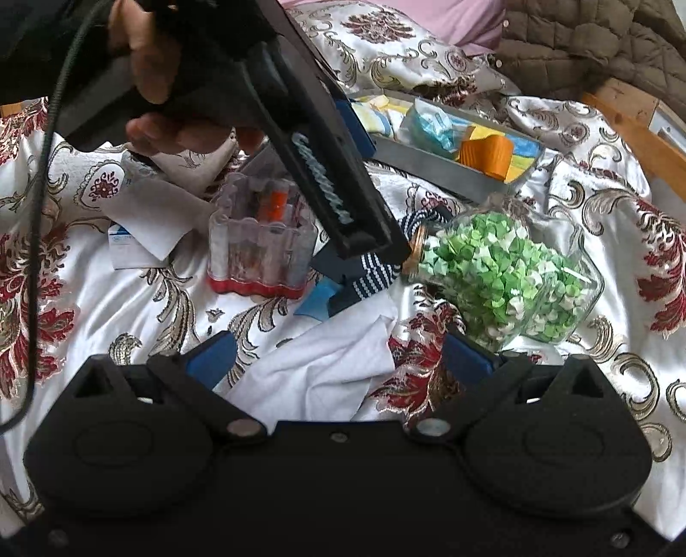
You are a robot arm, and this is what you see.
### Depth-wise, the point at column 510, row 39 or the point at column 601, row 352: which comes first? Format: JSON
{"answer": "point at column 601, row 352"}

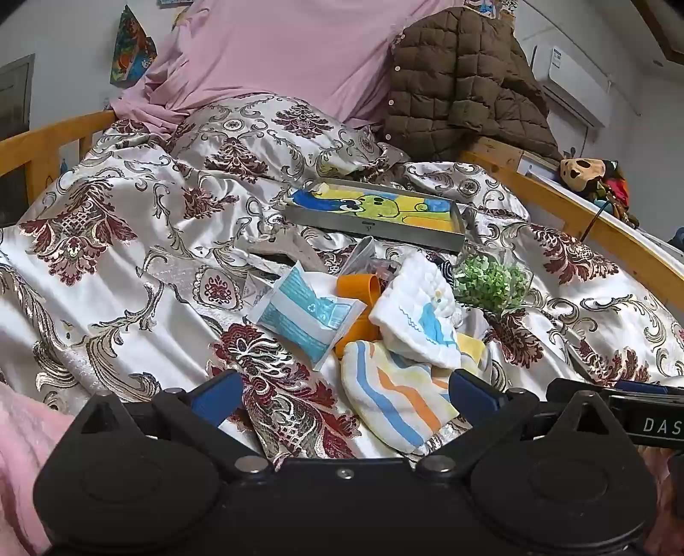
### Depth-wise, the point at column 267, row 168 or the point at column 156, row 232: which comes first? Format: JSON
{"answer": "point at column 156, row 232"}

